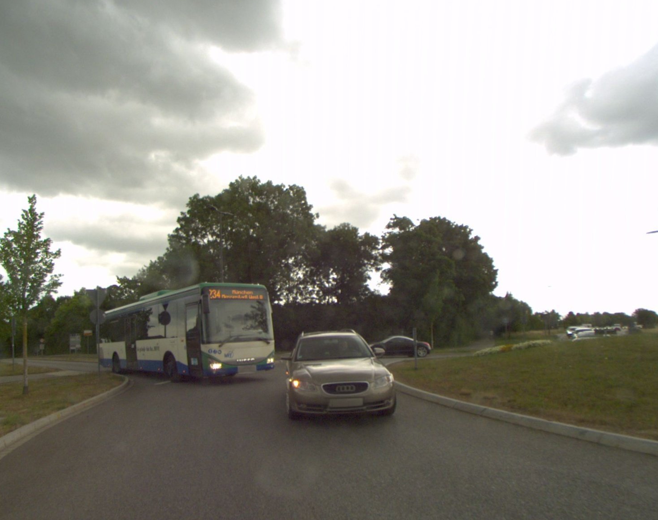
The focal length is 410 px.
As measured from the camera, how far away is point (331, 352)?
969cm

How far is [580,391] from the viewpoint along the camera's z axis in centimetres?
779

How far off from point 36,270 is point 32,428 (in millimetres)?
5209

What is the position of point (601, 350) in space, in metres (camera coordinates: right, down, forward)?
(6.89, 2.40, 11.30)

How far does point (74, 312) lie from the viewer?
64.0 meters

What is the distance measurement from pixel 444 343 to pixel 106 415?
3903cm

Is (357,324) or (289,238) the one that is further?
(289,238)

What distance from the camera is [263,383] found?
39.7 feet

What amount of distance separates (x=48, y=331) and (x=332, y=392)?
82422mm

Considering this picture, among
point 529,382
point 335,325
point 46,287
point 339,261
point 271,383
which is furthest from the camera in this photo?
point 339,261

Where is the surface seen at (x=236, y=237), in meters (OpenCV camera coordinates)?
(-8.75, -2.01, 37.70)

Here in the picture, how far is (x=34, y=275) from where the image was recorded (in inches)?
390

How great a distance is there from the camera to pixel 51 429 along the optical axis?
21.4ft

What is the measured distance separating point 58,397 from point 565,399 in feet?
39.2

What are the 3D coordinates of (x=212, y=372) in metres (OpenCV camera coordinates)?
(-3.28, 3.09, 10.73)

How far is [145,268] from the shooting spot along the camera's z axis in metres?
52.5

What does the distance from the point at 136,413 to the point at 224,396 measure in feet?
8.28

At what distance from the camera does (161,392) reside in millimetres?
10937

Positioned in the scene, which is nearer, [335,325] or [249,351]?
[249,351]

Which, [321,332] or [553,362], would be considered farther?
[321,332]

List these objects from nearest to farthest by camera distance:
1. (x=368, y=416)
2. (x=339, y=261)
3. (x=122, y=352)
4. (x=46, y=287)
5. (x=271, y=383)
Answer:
(x=368, y=416) < (x=46, y=287) < (x=271, y=383) < (x=122, y=352) < (x=339, y=261)

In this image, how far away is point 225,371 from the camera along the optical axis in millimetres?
11001

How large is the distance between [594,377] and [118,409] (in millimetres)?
10134
